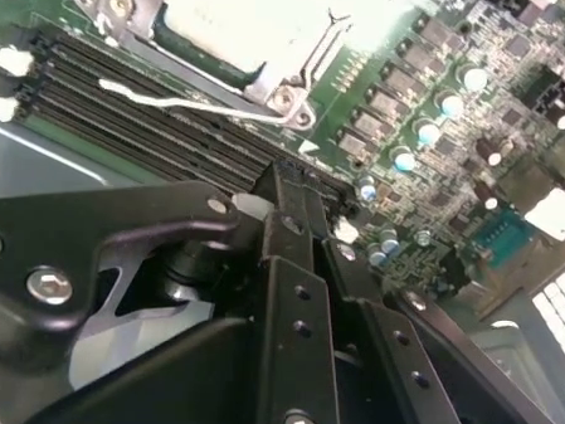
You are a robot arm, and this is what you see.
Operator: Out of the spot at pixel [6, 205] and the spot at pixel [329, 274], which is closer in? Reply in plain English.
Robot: Of the spot at pixel [329, 274] and the spot at pixel [6, 205], the one nearer the lens is the spot at pixel [6, 205].
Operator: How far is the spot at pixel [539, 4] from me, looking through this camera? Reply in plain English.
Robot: The camera sees the spot at pixel [539, 4] at a depth of 16.8 cm.
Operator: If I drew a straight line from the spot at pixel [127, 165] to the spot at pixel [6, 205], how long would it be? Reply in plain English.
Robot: The real-world distance between the spot at pixel [127, 165] and the spot at pixel [6, 205] is approximately 14.1 cm.
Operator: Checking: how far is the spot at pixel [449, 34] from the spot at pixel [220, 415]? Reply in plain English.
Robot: The actual distance between the spot at pixel [449, 34] and the spot at pixel [220, 415] is close to 16.3 cm.
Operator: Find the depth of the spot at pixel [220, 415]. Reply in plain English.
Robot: From the viewpoint of this photo, the spot at pixel [220, 415] is 6.8 cm away.
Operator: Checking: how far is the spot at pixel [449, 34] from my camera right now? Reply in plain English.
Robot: The camera is separated from the spot at pixel [449, 34] by 18.4 cm.
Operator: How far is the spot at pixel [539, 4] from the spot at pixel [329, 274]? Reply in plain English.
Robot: Straight-line distance, the spot at pixel [539, 4] to the spot at pixel [329, 274]: 12.3 cm.
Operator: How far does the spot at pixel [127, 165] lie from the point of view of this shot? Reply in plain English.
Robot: The spot at pixel [127, 165] has a depth from the camera of 21.4 cm.
